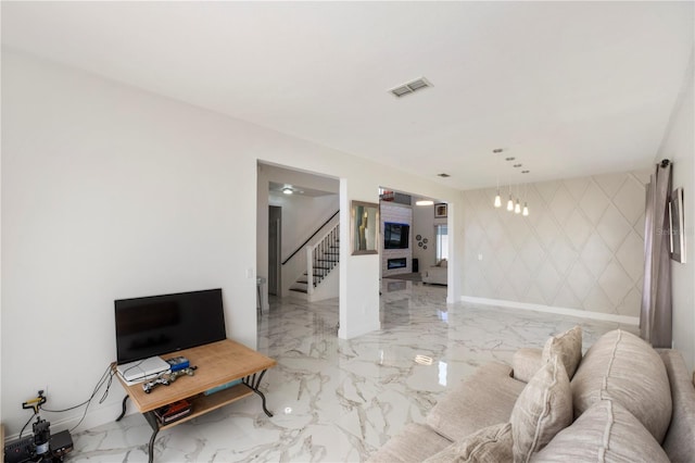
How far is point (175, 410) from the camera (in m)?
2.16
